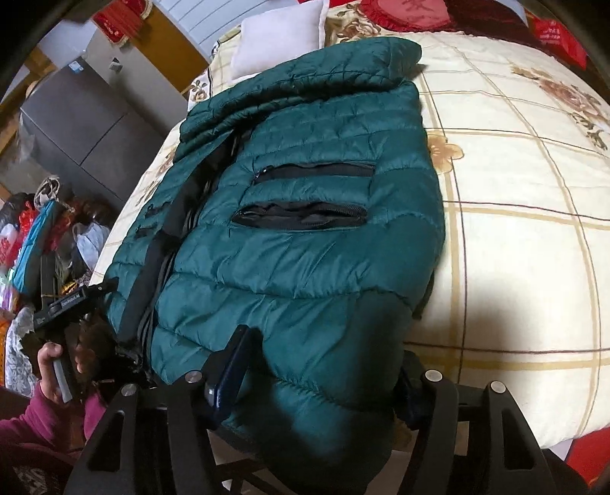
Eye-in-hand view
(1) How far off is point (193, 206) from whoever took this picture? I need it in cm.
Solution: approximately 23.0 centimeters
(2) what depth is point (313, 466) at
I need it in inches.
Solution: approximately 2.6 inches
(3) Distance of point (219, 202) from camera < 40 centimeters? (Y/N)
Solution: Y
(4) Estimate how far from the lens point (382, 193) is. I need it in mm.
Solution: approximately 130 millimeters
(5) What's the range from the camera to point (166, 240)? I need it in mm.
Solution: approximately 217 millimeters
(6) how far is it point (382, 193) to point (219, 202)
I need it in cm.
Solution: approximately 14.3 centimeters
